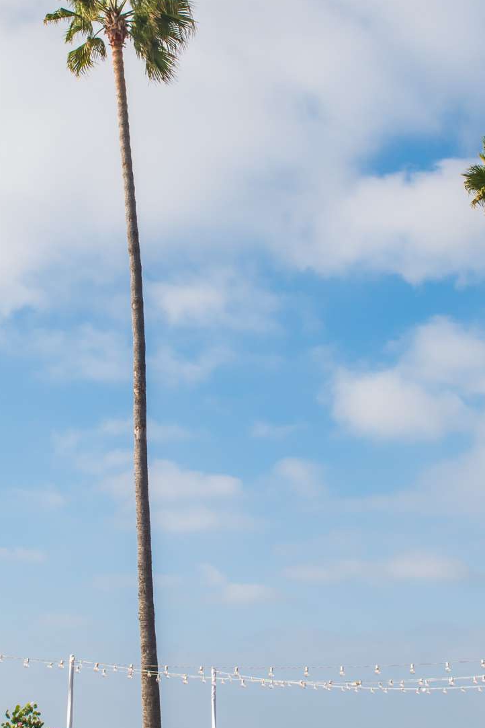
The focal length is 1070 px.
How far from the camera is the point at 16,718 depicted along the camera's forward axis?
13.0 meters

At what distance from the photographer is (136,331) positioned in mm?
18319

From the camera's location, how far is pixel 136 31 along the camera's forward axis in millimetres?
19380

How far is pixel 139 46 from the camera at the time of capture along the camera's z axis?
19485 mm

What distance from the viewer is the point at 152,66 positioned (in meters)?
19.7

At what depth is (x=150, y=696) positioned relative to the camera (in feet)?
55.0

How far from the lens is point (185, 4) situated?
64.2 feet

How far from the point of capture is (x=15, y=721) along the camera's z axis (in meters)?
13.0

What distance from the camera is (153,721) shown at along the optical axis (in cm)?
1684
